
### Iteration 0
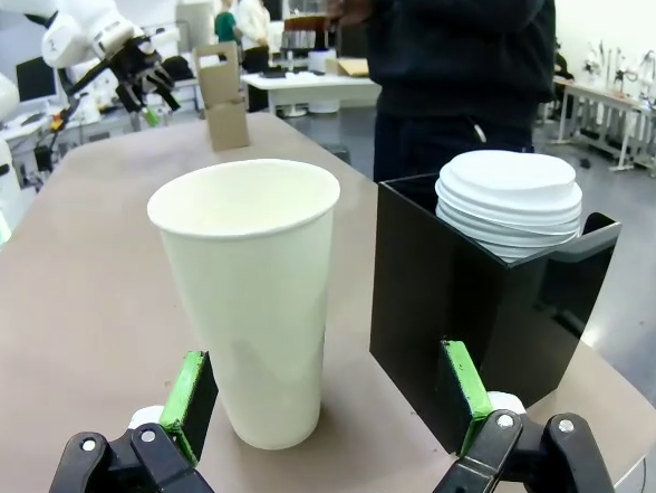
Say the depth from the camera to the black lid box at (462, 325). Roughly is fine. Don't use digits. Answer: nineteen centimetres

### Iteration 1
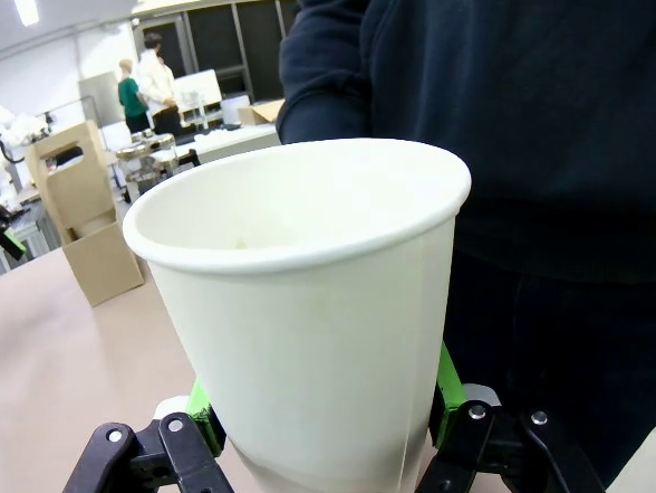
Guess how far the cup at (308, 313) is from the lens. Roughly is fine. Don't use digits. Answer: seven centimetres
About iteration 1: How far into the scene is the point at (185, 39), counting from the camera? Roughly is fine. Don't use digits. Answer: five hundred sixty-five centimetres
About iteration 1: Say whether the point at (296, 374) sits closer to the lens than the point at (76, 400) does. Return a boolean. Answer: true
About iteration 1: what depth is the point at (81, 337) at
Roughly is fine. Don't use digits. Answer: forty centimetres
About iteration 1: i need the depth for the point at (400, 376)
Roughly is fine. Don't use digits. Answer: eight centimetres
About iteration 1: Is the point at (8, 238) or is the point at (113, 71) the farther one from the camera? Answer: the point at (113, 71)
